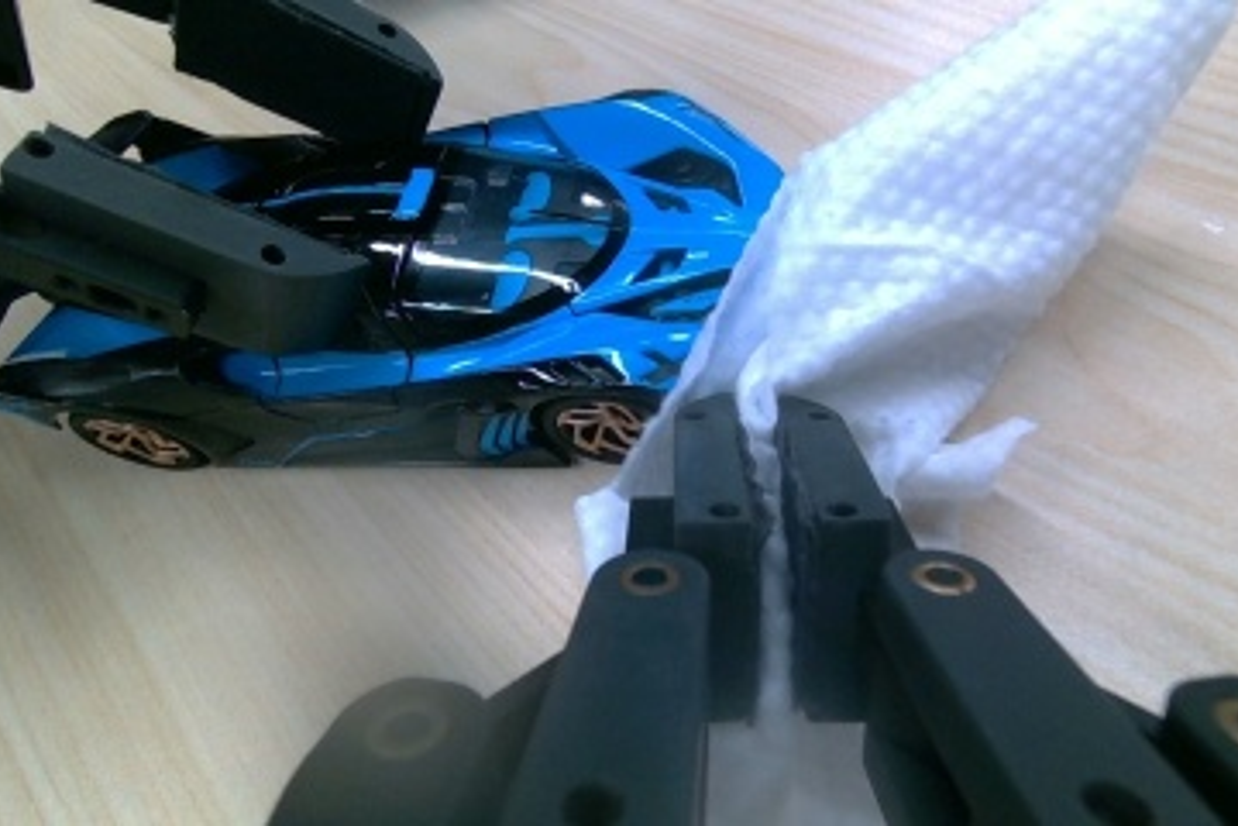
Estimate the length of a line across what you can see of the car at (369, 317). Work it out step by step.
Actual size ≈ 5.6 cm
Opposite edges: (367, 144), (372, 464)
Size in the image = √((372 - 367)² + (464 - 144)²) = 320 px
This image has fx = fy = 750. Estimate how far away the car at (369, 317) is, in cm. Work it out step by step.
Distance = focal length · actual size / size in the image = 750 · 5.6 / 320 = 13.1 cm
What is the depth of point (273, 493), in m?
0.138
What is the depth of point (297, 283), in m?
0.099
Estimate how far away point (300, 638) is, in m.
0.121
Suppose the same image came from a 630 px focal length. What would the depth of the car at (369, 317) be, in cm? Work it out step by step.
Distance = focal length · actual size / size in the image = 630 · 5.6 / 320 = 11.0 cm
